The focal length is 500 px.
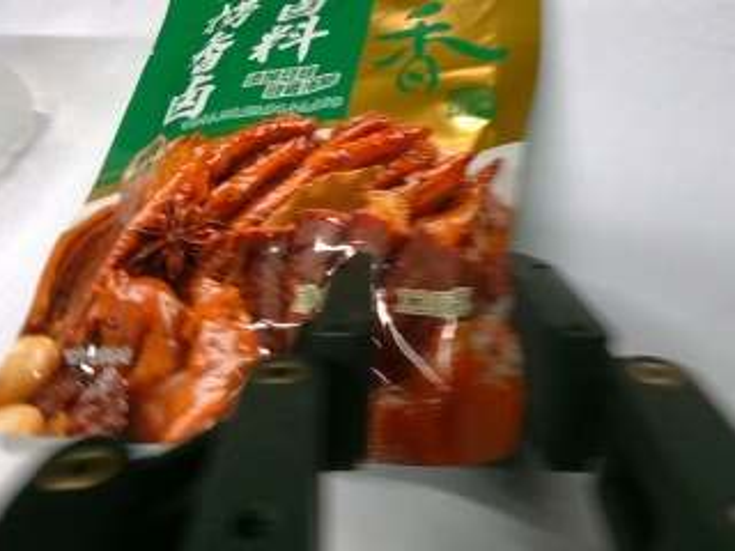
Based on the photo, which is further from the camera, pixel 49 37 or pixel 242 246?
pixel 49 37

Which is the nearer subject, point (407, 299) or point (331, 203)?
point (407, 299)

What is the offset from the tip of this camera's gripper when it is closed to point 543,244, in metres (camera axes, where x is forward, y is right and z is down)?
(0.011, 0.029, -0.014)

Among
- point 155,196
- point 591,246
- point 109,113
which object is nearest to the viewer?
point 591,246

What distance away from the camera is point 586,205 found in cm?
12.3

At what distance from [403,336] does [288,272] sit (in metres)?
0.042

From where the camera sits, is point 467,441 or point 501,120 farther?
point 501,120

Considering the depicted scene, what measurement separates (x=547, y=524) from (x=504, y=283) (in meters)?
0.047

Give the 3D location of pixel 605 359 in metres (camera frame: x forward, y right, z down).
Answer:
(0.067, 0.033, 0.012)

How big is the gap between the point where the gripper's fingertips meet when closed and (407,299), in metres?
0.013

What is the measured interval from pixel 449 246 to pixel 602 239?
0.135 feet

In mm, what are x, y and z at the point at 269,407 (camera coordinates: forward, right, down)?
(63, -12, 16)

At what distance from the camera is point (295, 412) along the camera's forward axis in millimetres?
61

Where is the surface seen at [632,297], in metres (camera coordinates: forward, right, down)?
(0.109, 0.060, 0.005)

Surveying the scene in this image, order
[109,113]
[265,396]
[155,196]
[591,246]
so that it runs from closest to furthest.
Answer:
[265,396]
[591,246]
[155,196]
[109,113]

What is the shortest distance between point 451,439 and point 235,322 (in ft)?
0.204

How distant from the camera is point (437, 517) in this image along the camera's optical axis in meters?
0.102

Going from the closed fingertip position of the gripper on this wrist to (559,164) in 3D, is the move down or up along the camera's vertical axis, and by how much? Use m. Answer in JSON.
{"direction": "up", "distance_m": 0.037}

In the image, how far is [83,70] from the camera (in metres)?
0.251

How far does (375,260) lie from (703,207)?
0.257ft

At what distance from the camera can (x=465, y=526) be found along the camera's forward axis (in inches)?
3.90

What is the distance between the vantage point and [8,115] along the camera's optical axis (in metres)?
0.222

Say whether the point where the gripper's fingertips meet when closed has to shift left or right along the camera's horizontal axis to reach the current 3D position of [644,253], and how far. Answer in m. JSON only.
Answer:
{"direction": "right", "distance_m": 0.050}

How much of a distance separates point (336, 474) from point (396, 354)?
0.031 meters

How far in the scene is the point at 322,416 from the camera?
0.064m

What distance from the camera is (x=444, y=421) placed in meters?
0.092

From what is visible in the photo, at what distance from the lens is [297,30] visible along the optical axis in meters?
0.184
